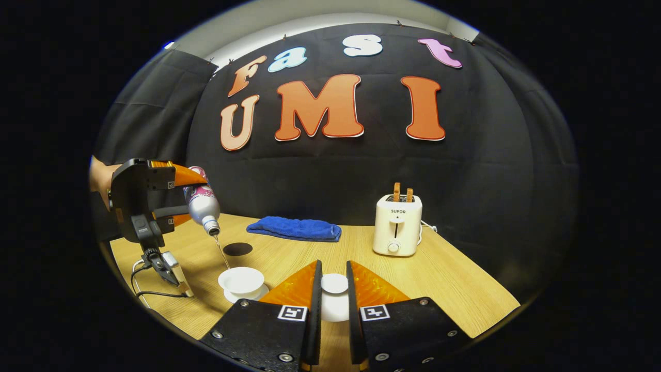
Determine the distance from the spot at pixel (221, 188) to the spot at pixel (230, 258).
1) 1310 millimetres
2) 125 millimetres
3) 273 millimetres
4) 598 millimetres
4
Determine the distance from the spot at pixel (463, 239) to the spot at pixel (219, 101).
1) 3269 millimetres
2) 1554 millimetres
2
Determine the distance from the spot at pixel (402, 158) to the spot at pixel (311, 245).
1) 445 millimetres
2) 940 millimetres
1
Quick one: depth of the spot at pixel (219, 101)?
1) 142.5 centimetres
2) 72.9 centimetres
2
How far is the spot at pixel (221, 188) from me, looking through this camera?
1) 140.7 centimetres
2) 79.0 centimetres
2
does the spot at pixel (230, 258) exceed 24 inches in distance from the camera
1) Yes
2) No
2
